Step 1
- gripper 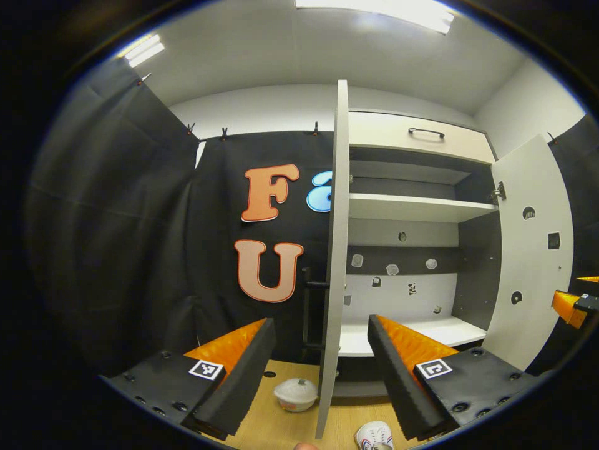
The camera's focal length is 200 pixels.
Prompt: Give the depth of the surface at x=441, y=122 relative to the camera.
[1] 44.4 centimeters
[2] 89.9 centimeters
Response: 1

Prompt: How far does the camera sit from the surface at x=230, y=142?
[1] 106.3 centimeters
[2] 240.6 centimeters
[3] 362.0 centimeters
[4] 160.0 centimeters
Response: 1

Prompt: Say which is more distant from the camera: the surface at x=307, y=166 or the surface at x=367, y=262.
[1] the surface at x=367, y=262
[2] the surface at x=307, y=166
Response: 2

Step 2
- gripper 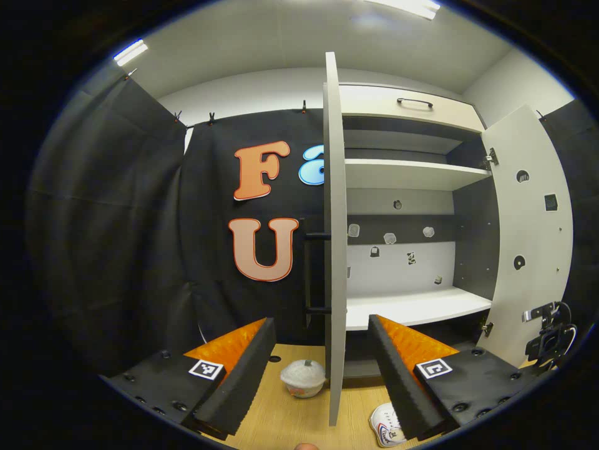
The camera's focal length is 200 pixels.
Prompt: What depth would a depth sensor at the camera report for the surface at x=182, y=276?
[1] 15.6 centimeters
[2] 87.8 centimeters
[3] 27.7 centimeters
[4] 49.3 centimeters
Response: 2

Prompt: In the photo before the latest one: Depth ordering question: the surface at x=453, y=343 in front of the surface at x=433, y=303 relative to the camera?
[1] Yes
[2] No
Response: 1

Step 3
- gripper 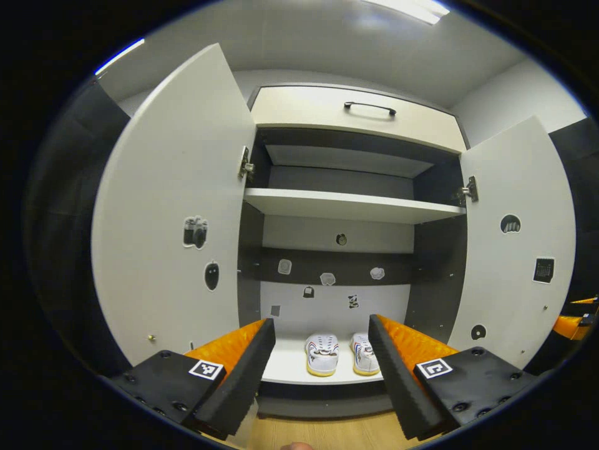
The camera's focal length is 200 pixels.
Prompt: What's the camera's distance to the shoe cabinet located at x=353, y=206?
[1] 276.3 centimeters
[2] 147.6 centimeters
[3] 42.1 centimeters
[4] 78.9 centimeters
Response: 3

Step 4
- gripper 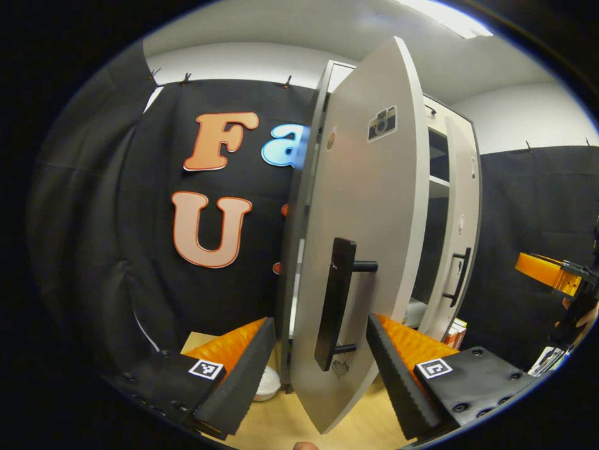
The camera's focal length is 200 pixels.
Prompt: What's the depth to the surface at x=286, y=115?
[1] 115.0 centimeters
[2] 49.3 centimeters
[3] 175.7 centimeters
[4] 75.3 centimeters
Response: 4

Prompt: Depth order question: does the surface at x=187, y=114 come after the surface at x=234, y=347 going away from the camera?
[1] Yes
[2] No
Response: 1

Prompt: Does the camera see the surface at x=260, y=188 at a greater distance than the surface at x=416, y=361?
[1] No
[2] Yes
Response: 2

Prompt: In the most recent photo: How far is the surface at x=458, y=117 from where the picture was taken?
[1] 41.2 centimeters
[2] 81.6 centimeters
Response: 1

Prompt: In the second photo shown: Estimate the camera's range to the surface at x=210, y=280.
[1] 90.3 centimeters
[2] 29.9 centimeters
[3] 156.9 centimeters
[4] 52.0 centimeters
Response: 1

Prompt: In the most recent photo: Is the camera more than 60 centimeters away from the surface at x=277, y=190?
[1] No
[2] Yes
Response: 2

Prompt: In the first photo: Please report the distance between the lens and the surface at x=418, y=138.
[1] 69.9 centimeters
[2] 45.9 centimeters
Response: 2

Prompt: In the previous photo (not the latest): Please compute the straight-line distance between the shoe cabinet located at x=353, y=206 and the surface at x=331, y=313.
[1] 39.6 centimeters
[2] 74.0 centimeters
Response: 1

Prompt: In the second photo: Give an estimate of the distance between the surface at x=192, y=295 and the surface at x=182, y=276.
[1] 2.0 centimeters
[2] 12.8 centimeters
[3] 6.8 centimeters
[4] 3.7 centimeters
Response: 2

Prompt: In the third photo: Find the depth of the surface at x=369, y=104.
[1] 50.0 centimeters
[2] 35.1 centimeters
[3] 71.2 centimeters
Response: 2

